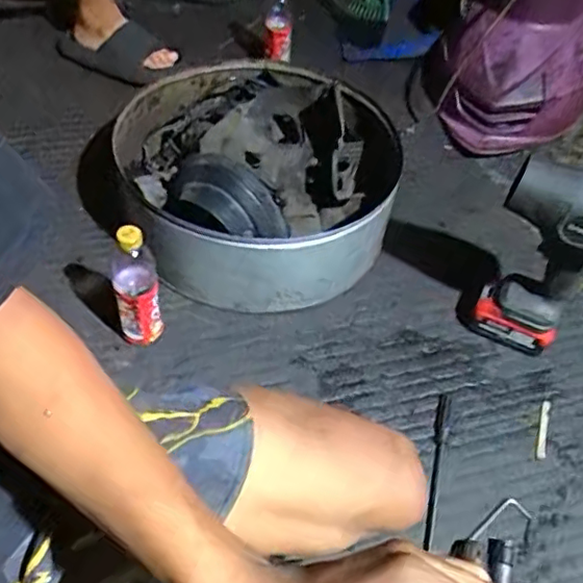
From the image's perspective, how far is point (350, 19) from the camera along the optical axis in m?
1.395

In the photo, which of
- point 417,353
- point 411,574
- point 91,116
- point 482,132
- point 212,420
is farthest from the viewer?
point 91,116

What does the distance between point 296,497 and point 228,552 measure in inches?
8.29

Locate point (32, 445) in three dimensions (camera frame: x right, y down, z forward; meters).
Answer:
(-0.141, 0.084, 0.334)

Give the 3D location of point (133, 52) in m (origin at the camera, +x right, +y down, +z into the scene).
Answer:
(-0.321, -0.486, 1.248)

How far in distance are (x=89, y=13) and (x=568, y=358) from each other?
1088 millimetres

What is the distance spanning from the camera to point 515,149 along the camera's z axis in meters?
1.152

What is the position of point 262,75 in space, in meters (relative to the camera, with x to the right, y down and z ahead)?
(-0.047, -0.358, 1.017)

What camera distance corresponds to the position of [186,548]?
29.7 cm

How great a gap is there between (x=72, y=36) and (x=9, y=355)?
109.8 centimetres

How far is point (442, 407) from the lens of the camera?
0.825 m

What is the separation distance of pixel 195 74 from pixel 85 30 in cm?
35.2

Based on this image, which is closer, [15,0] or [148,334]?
[148,334]

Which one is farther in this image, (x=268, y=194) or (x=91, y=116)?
(x=91, y=116)

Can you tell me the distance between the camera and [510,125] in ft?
3.665

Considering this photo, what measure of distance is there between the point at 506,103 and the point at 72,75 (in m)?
0.876

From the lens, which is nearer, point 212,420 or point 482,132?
point 212,420

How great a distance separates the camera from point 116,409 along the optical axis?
34.5cm

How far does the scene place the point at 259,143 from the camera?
3.162ft

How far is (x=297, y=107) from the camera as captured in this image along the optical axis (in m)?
0.966

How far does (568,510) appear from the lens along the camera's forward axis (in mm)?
750

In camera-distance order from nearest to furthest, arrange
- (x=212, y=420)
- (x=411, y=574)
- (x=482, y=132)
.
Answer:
(x=411, y=574), (x=212, y=420), (x=482, y=132)

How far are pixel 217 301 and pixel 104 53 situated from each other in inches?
26.97
